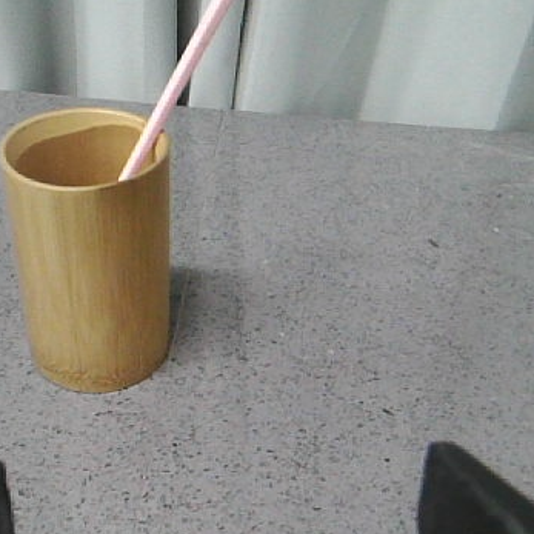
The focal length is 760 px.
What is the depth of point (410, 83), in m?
0.694
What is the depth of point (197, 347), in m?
0.443
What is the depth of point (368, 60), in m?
0.694
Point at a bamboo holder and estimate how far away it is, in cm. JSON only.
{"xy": [90, 233], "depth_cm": 34.1}
